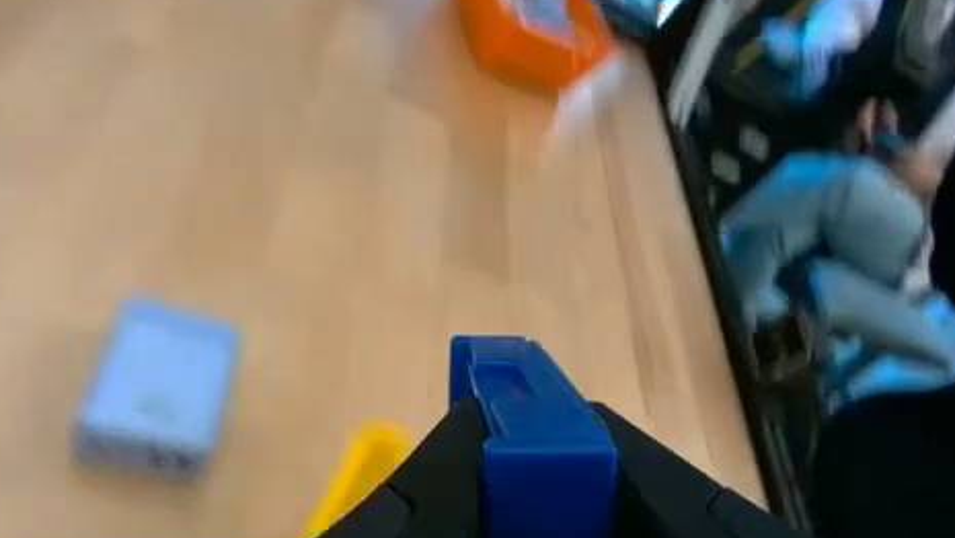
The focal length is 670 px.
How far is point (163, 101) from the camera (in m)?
0.35
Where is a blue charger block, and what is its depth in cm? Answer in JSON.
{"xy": [157, 401], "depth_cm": 23.3}
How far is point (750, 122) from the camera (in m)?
0.80
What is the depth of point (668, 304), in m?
0.48
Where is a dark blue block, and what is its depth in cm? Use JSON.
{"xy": [549, 450], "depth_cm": 7.6}
